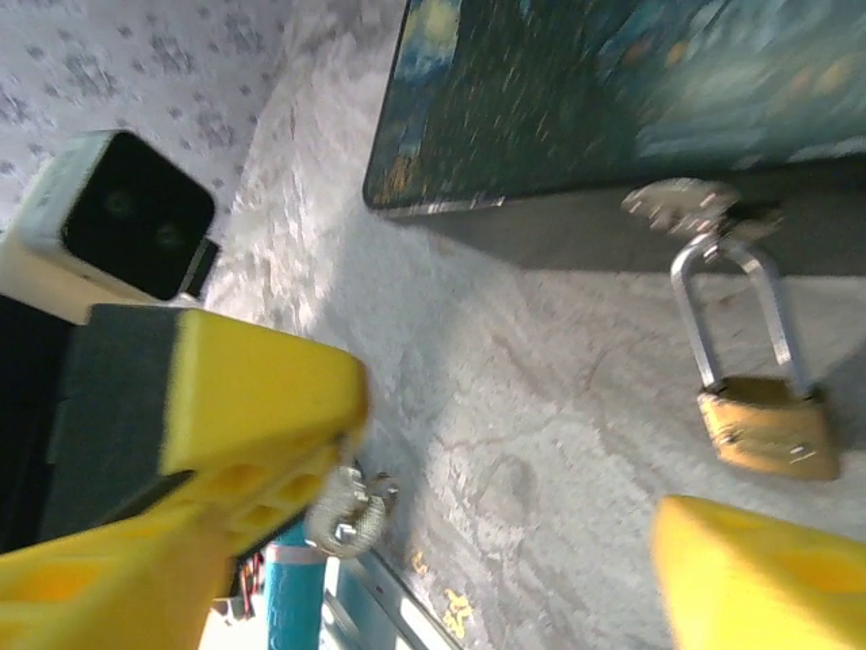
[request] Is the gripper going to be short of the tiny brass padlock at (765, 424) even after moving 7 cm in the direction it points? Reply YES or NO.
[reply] NO
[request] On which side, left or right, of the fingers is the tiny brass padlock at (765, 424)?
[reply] Right
